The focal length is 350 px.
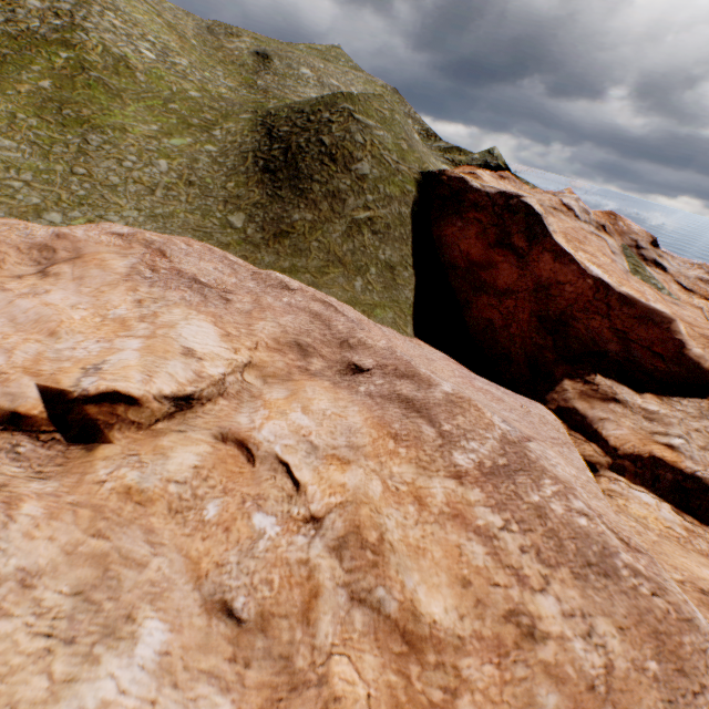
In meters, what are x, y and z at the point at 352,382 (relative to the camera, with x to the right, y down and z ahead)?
(-0.08, 1.28, 16.03)

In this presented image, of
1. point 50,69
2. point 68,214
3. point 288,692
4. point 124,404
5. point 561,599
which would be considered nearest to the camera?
point 288,692

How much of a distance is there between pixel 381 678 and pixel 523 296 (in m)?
22.2

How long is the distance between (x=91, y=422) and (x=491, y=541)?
44.4 feet

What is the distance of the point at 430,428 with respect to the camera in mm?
14070

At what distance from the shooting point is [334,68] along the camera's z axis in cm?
5859

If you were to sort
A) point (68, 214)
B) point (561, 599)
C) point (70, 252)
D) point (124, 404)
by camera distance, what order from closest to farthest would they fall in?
point (561, 599)
point (124, 404)
point (70, 252)
point (68, 214)

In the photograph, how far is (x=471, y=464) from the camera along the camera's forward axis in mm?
12969

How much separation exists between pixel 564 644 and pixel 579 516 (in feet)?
12.8

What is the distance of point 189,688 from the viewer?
788cm

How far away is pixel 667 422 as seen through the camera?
20.6m

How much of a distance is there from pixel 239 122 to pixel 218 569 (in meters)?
35.4

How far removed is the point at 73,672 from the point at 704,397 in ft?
104

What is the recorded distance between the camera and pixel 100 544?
9430 millimetres

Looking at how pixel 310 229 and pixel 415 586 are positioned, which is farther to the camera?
pixel 310 229

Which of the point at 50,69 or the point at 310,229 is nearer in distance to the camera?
the point at 310,229

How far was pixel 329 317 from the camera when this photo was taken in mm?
19141

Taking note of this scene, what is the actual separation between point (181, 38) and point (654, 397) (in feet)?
212

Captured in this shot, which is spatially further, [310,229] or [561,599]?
[310,229]

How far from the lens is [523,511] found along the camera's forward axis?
11812mm

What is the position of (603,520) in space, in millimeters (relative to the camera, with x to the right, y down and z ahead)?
(8358, 5566, 11914)

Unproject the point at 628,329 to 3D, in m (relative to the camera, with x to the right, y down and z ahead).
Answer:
(17.63, -1.60, 22.80)

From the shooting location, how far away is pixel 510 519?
38.1 feet
